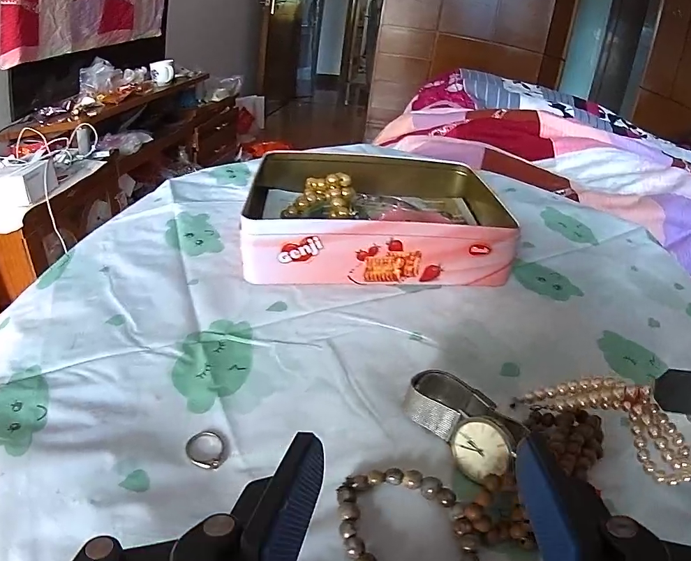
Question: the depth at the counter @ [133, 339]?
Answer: 23.2 cm

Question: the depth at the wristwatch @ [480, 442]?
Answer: 16.7 cm

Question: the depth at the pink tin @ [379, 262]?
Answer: 29.4 cm

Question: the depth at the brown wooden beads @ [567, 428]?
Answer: 17.7 cm

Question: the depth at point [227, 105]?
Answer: 194.8 cm

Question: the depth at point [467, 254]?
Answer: 29.5 cm

